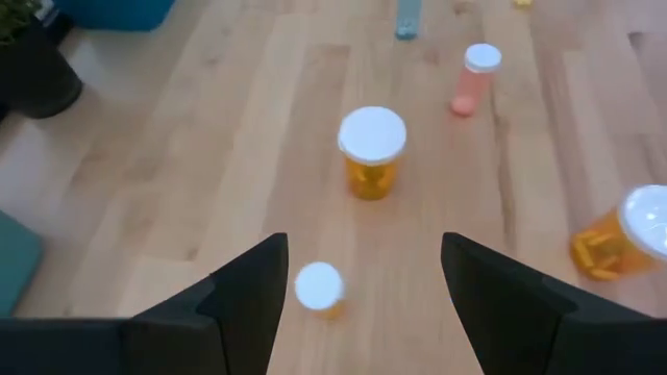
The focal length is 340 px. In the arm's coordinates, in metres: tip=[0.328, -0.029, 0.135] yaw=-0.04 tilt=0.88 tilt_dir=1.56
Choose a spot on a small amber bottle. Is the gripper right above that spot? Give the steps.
Small amber bottle: at (319, 289)
Where the gripper would land: (360, 323)
Error right in the picture ≈ -0.023 m
Error up in the picture ≈ 0.008 m
Picture right, in the arm's axes = (cos(yaw), sin(yaw)) = (cos(-0.04), sin(-0.04)) = (0.999, -0.040)
Picture up, in the arm's axes = (-sin(yaw), cos(yaw)) = (0.040, 0.999)
Move = error right · picture right + error up · picture up = -0.023 · (0.999, -0.040) + 0.008 · (0.040, 0.999) = (-0.023, 0.009) m
Goal = tip + move = (0.328, -0.029) + (-0.023, 0.009) = (0.305, -0.020) m
Distance to move = √((-0.023)² + 0.009²) = 0.025 m
Lined up (within 0.02 m)? 0.025 ≥ 0.02, so no
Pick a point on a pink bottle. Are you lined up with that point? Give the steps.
Pink bottle: at (471, 77)
Where the gripper would land: (360, 323)
Error right in the picture ≈ 0.093 m
Error up in the picture ≈ 0.174 m
Picture right, in the arm's axes = (cos(yaw), sin(yaw)) = (cos(-0.04), sin(-0.04)) = (0.999, -0.040)
Picture up, in the arm's axes = (-sin(yaw), cos(yaw)) = (0.040, 0.999)
Move = error right · picture right + error up · picture up = 0.093 · (0.999, -0.040) + 0.174 · (0.040, 0.999) = (0.100, 0.170) m
Goal = tip + move = (0.328, -0.029) + (0.100, 0.170) = (0.428, 0.141) m
Distance to move = √(0.100² + 0.170²) = 0.197 m
Lined up (within 0.02 m)? 0.197 ≥ 0.02, so no
